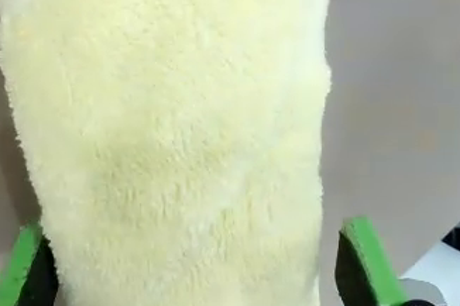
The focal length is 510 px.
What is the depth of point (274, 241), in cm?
11.4
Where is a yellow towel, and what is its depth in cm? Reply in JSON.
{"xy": [174, 196], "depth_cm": 10.3}
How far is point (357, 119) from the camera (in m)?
0.253
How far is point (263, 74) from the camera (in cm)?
10.3
